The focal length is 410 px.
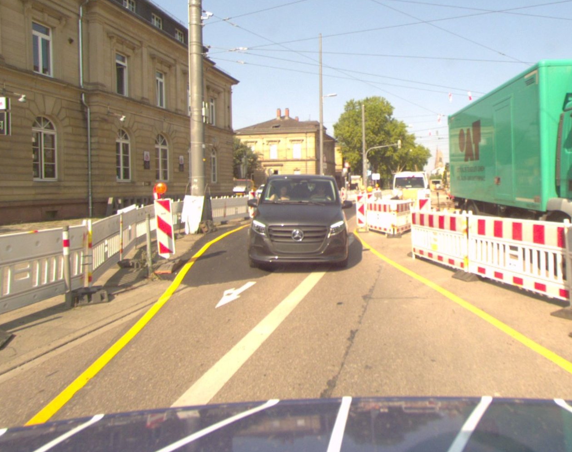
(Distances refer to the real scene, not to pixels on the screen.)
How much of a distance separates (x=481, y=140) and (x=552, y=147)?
3043 mm

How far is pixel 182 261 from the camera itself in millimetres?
9669

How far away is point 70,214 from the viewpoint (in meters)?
19.8

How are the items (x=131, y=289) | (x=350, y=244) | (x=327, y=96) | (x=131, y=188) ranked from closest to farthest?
1. (x=131, y=289)
2. (x=350, y=244)
3. (x=131, y=188)
4. (x=327, y=96)

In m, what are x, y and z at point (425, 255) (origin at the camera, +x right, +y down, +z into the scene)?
(2.86, 0.60, 8.04)

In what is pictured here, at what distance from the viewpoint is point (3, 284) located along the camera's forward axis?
5.44 metres

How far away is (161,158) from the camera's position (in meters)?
25.5

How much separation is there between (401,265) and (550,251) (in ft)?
13.2

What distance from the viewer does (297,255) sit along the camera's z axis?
745cm

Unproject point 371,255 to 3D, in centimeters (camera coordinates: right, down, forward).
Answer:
(223, 72, 1015)

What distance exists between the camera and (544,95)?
5.97 m

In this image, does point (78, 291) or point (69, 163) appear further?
point (69, 163)

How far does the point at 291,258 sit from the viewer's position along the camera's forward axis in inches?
288

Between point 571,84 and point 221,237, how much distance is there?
993 cm

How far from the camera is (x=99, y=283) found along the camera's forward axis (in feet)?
24.6

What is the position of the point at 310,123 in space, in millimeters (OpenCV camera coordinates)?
(4658, -16643, 65787)

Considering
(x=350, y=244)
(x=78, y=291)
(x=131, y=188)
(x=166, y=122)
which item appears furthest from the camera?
(x=166, y=122)

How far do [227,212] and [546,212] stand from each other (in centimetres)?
1279

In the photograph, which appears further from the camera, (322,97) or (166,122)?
(322,97)

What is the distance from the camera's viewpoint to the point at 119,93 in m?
24.2

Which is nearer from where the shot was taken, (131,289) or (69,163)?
(131,289)

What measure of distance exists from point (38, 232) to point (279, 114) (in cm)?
5489

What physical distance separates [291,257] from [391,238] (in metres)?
5.98
